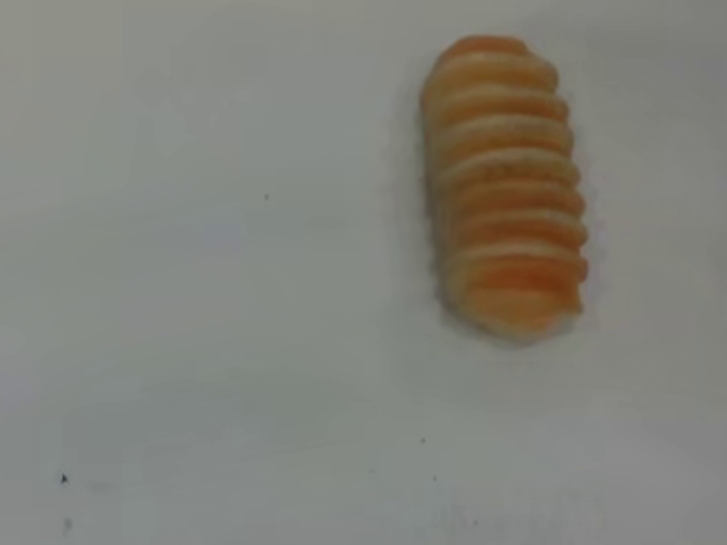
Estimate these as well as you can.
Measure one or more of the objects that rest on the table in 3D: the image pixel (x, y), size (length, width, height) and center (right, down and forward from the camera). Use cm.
- orange ridged bread roll: [510, 234], [14.1, 6.2, 4.0], [6.0, -3.4, 52.9] cm

